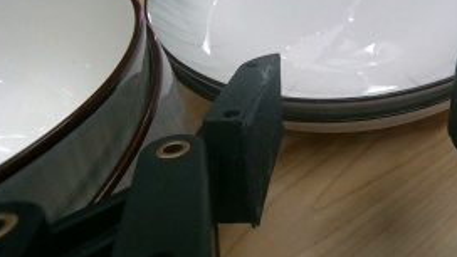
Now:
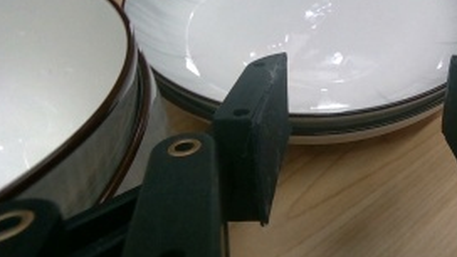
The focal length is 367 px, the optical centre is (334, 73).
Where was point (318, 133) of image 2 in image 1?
[342, 120]
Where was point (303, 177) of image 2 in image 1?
[329, 167]
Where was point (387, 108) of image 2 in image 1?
[417, 91]
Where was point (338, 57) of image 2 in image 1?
[369, 41]
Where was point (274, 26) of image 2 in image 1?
[299, 12]
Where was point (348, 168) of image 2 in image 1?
[378, 158]
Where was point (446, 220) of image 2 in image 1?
out of view
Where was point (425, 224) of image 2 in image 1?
out of view
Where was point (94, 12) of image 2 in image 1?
out of view
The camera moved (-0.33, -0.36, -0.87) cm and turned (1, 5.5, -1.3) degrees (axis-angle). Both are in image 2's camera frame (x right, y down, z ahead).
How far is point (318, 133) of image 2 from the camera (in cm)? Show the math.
Same point in image 1: (342, 120)
Lens distortion: small
Without the rotation = (342, 120) rotated by (-1, -5.5, 1.3) degrees = (306, 126)
Shift in x = 306 - 318 = -12 px
Pixels from centre = 306 - 334 = -28 px
Depth = (focal length · move right - pixels from centre · move ahead) / shift = (367 · (-0.33) - (-28) · (-0.87)) / (-12) = (-121.11 - 24.36) / (-12) = -145.47 / (-12) = 12.1 cm
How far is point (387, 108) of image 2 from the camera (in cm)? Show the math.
Same point in image 1: (417, 91)
Lens distortion: small
Without the rotation = (417, 91) rotated by (-1, -5.5, 1.3) degrees = (380, 99)
Shift in y = 99 - 108 = -9 px, too small to triangulate
Estimated depth ≈ 12.0 cm
